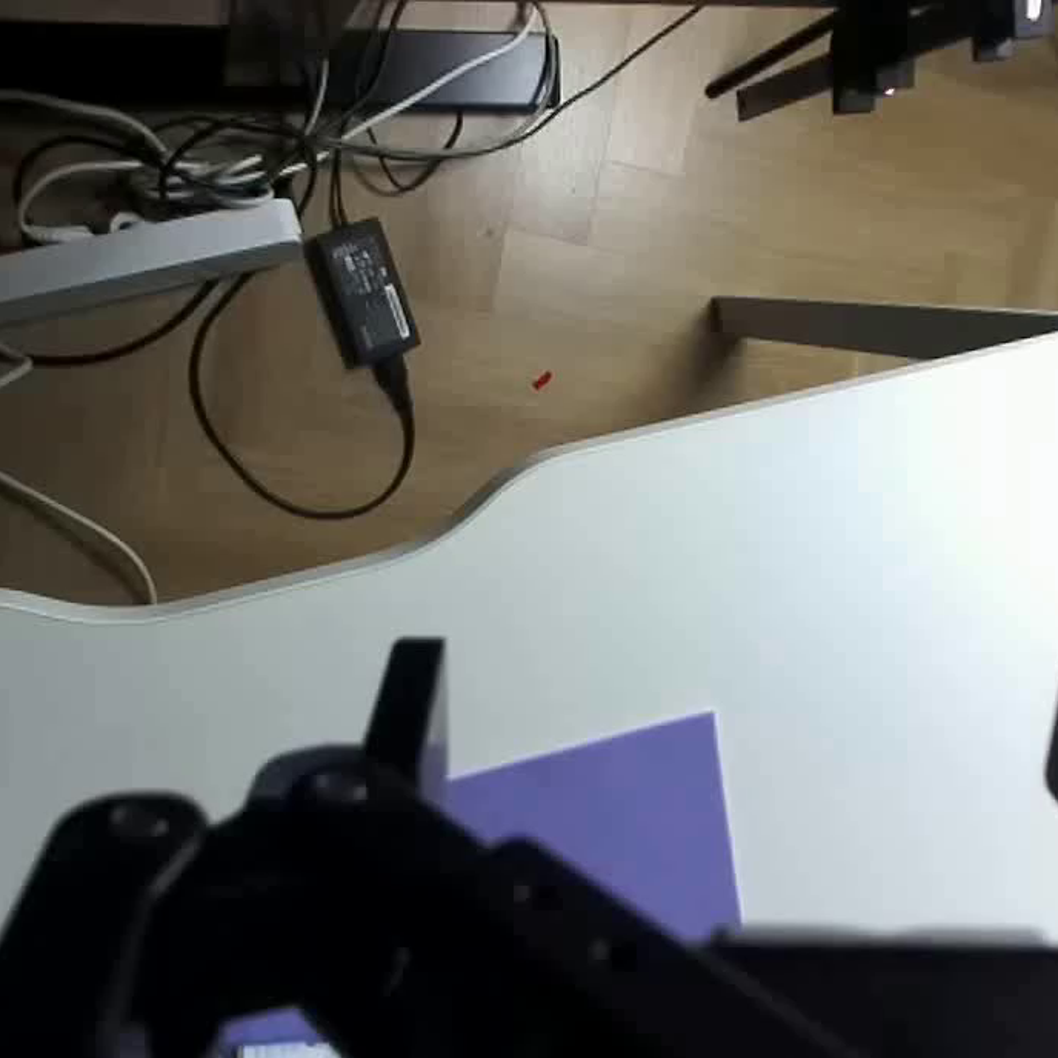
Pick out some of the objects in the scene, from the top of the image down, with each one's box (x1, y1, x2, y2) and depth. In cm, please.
black power adapter: [306, 218, 420, 368], 117.1 cm
purple sheet: [225, 714, 740, 1044], 57.2 cm

